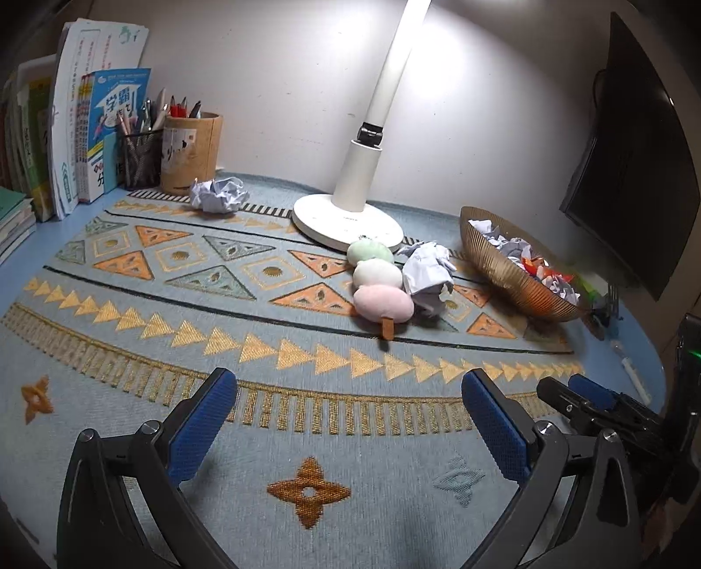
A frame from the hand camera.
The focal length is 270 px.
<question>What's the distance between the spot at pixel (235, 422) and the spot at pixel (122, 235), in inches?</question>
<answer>10 inches</answer>
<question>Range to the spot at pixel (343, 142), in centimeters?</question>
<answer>38 centimeters</answer>
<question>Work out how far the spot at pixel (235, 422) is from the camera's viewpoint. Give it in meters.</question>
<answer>0.13 meters</answer>
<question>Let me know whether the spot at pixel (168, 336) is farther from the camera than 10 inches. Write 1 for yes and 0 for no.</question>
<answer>0</answer>
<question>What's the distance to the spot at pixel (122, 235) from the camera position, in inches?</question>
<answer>9 inches</answer>
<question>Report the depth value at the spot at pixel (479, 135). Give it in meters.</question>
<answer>0.37 meters</answer>
